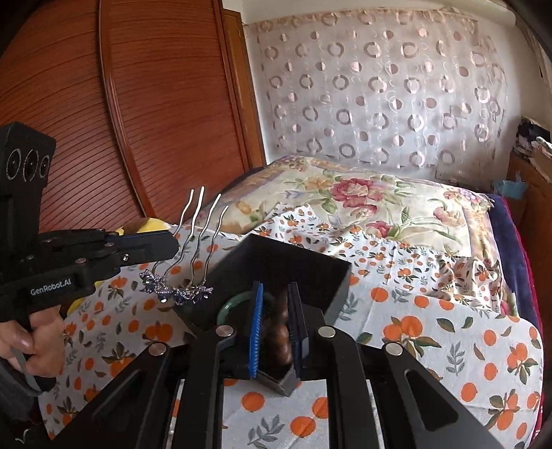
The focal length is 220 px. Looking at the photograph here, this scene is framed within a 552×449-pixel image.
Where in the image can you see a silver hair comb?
[185,295]

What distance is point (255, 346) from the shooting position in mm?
72

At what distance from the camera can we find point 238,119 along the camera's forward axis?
3.899ft

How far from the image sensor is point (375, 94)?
1.46 m

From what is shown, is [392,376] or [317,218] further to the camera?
[317,218]

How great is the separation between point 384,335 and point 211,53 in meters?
1.35

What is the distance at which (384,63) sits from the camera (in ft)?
4.09

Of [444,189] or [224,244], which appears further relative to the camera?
[444,189]

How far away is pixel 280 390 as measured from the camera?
132 mm

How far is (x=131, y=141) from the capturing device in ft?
2.29

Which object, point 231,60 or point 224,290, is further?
point 231,60

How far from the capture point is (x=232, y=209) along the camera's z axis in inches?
34.86

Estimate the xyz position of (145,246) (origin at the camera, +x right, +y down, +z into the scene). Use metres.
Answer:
(-0.084, 0.013, 0.122)

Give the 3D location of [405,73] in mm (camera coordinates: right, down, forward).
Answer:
(1033, -1227, 1201)

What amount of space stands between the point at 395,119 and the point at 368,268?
1.53 meters

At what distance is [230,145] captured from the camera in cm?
120.3

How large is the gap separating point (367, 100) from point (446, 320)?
187.9cm

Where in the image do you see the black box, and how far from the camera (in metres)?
(294, 266), 0.235 metres

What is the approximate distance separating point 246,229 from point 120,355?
671 mm
